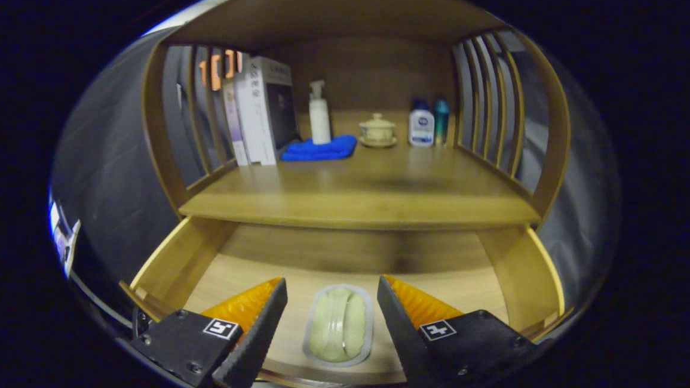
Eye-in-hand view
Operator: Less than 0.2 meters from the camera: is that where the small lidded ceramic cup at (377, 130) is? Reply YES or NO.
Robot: NO
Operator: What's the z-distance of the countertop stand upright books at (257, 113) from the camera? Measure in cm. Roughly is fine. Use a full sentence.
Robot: From where the picture was taken, the countertop stand upright books at (257, 113) is about 31 centimeters away.
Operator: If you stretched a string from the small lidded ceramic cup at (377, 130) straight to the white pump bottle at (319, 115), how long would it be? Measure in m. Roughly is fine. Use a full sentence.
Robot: The segment joining the small lidded ceramic cup at (377, 130) and the white pump bottle at (319, 115) has a length of 0.14 meters.
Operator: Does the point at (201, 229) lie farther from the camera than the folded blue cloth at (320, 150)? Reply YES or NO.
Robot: NO
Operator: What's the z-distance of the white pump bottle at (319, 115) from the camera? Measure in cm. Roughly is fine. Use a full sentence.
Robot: The distance from the camera to the white pump bottle at (319, 115) is 41 centimeters.
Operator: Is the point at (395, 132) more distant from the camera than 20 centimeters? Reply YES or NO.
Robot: YES
